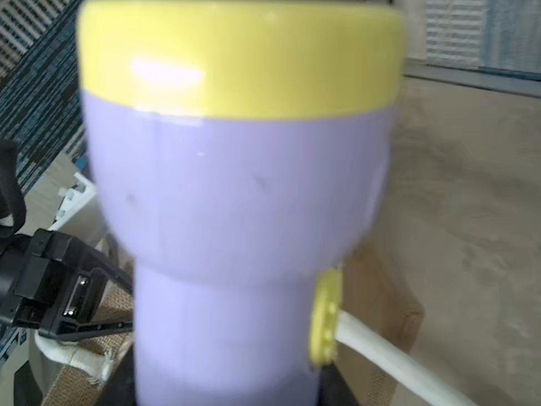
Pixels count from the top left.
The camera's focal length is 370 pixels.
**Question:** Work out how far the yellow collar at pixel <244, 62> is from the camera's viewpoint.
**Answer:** Depth: 5 centimeters.

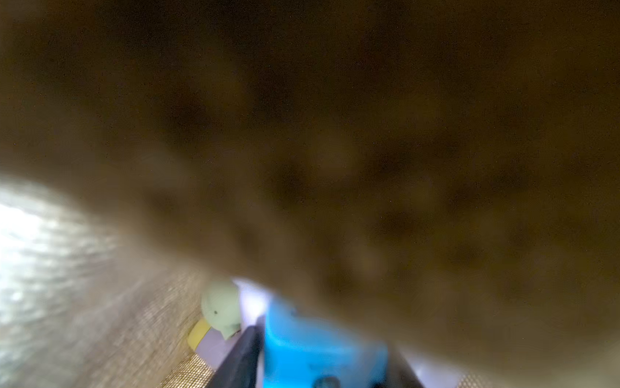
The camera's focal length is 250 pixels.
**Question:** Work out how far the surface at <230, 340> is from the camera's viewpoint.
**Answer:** Depth: 14 centimeters.

